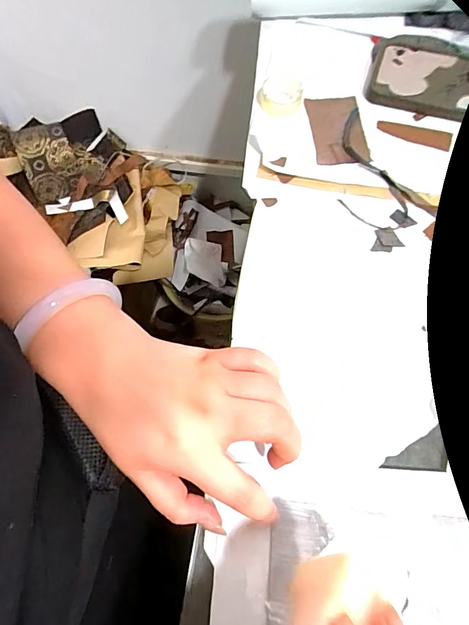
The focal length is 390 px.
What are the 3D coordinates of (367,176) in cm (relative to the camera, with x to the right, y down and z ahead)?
(12.2, -12.5, 36.1)

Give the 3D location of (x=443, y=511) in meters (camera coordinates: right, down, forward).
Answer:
(0.143, 0.136, 0.269)

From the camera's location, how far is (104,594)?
0.317 metres

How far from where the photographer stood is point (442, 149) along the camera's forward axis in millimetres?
374

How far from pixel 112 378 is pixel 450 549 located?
9.74 inches

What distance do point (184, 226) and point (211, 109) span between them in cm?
23.9

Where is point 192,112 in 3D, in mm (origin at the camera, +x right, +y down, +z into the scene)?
(-75, -359, 705)

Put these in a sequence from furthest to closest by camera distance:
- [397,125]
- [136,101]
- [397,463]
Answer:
1. [136,101]
2. [397,125]
3. [397,463]

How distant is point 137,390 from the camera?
0.781ft

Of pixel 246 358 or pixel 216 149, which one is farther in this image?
pixel 216 149

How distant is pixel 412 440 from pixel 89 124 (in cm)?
76.6

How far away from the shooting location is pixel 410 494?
10.73 inches

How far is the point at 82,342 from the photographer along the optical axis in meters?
0.251

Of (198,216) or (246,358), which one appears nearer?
(246,358)

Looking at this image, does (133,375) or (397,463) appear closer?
(133,375)

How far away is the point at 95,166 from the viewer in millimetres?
794

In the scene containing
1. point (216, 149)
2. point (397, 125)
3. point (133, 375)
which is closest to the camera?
point (133, 375)

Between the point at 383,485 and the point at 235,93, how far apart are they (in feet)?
2.023

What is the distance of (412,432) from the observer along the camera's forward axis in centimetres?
28.5

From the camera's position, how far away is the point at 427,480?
275mm

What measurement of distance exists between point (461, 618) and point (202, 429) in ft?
0.661

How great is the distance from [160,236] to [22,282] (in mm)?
505

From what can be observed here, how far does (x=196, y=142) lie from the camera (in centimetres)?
77.8
